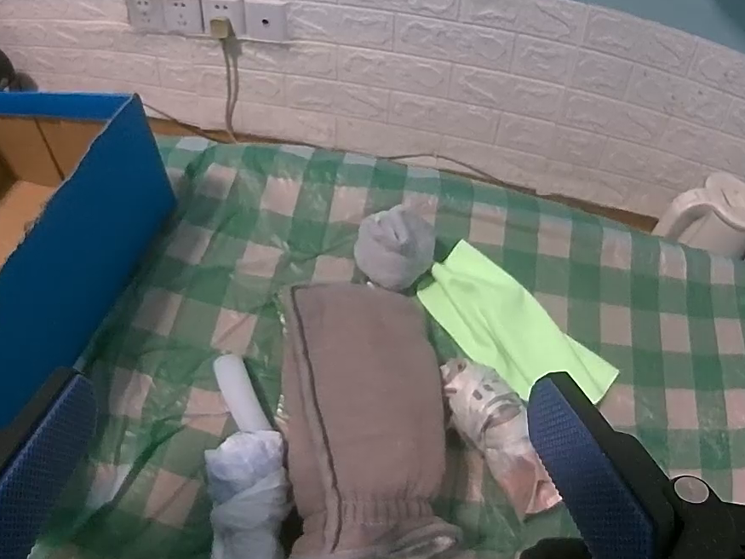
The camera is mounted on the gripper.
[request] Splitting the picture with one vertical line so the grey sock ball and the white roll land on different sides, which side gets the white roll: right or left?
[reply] left
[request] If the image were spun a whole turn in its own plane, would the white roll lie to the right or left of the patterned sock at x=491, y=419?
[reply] left
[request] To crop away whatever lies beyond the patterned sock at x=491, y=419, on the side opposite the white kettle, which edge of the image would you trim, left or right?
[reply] left
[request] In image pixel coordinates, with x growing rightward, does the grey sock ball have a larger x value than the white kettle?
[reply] no
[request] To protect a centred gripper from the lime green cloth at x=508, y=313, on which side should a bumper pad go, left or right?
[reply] right
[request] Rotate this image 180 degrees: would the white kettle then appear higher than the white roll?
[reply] no
